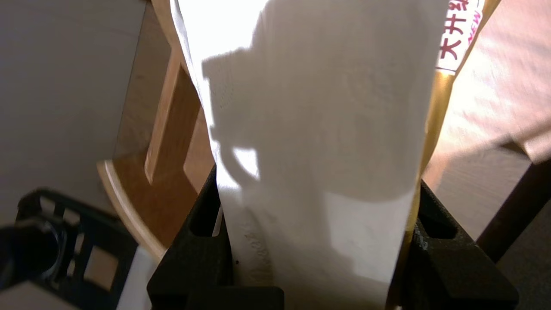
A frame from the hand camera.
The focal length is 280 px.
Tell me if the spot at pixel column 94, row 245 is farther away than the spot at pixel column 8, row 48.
No
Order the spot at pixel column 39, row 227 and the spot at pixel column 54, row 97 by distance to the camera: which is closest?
The spot at pixel column 39, row 227
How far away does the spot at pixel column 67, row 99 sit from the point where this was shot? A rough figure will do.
67 cm
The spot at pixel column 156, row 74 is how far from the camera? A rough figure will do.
80 cm
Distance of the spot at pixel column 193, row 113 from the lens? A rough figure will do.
33 cm
